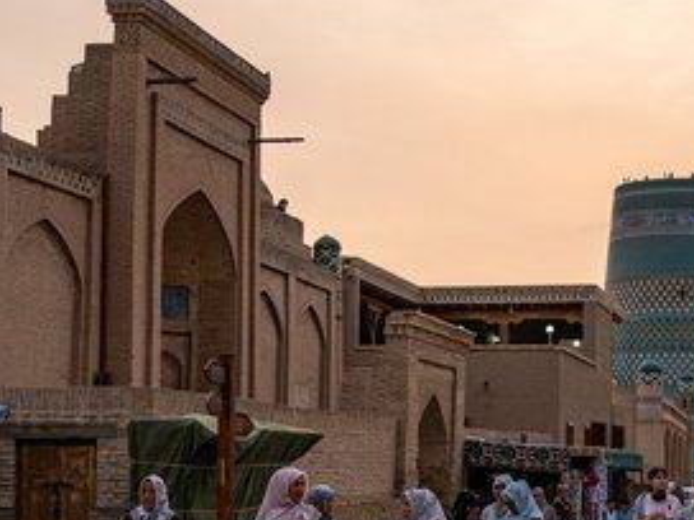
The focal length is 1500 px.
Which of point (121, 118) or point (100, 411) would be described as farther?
point (121, 118)

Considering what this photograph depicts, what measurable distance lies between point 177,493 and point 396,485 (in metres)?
13.5

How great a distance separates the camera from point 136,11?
23.7 m

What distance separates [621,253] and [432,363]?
42.5m

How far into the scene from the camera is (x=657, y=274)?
70.1 metres

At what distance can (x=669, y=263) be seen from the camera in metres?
70.1

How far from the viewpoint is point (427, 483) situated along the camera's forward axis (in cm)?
3052

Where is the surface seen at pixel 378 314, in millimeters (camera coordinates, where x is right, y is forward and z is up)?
(907, 42438, -1566)

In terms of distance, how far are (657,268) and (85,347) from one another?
50.5 meters

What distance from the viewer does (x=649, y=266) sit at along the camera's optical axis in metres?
70.4

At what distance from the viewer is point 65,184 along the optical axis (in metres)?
22.8

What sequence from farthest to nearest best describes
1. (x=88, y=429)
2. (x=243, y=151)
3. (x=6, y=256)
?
(x=243, y=151)
(x=6, y=256)
(x=88, y=429)

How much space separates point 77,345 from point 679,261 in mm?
50669

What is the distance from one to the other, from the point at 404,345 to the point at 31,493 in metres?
14.7

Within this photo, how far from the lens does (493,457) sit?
29.9 m

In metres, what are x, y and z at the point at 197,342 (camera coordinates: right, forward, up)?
(-2.81, 28.23, -1.57)

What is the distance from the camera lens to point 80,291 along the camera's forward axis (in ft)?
77.0

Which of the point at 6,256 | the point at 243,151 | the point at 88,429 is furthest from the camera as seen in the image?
the point at 243,151

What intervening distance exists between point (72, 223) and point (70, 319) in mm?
1513

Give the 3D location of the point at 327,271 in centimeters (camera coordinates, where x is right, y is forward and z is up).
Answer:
(-43, 3403, -27)

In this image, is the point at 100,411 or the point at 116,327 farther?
the point at 116,327

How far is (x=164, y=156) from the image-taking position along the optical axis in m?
24.9

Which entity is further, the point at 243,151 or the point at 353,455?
the point at 243,151
